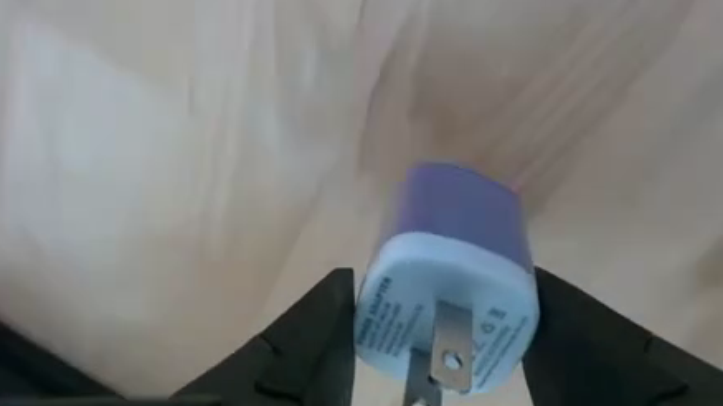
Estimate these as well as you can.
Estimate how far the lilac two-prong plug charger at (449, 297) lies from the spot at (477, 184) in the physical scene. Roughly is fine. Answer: 3 cm.
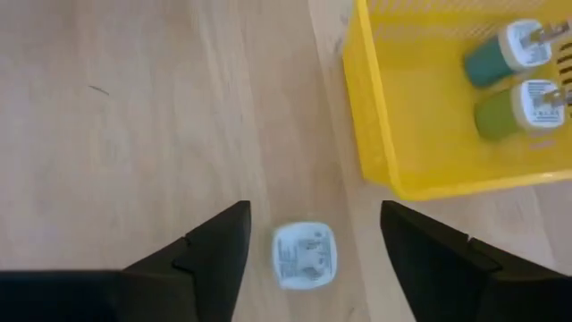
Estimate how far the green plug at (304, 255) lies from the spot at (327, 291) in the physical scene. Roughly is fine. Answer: 3 cm.
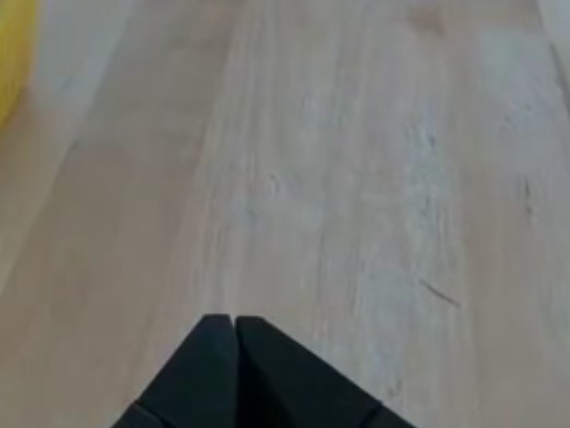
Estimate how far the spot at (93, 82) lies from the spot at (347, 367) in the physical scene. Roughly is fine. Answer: 15 cm.
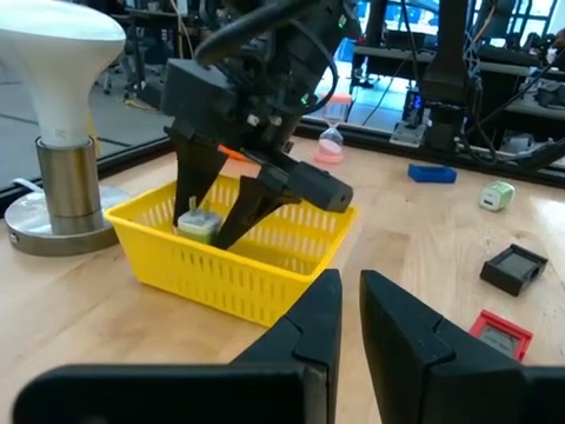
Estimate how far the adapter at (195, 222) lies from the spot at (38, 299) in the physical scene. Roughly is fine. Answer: 11 cm.
